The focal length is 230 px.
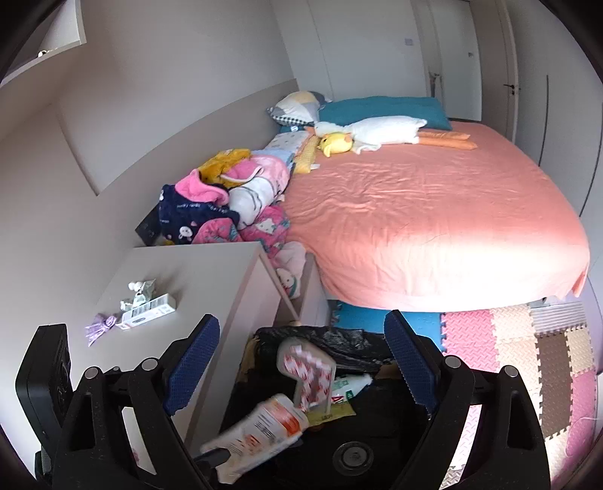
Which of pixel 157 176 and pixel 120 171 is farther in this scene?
pixel 157 176

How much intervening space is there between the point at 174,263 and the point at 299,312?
39.4 centimetres

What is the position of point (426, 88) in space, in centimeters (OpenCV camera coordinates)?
(147.5, -196.5, 192.4)

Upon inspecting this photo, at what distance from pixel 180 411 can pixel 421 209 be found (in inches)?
38.21

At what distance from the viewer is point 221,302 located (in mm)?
376

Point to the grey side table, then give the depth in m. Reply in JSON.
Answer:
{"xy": [211, 271], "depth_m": 0.435}

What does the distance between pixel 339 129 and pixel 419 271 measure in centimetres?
107.7

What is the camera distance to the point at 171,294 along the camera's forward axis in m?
0.418

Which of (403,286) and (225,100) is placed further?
(225,100)

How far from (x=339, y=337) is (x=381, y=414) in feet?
0.774

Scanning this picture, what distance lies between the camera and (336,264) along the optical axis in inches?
33.91

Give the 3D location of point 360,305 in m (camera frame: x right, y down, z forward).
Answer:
(0.266, 0.234, 1.005)

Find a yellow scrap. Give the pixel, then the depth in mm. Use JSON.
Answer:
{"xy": [332, 414], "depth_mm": 410}

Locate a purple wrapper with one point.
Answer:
(100, 326)

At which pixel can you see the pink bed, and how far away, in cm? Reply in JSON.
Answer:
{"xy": [414, 210], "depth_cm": 83.3}

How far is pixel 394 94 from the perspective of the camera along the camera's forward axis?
2091mm

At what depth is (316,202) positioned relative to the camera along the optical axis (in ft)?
3.270

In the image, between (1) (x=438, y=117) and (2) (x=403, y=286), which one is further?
(1) (x=438, y=117)

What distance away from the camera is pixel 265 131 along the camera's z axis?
1.532 meters

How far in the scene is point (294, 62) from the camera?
2002mm

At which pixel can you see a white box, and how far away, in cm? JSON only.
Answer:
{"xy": [149, 313], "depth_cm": 36.6}

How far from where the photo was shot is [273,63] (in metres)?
1.588
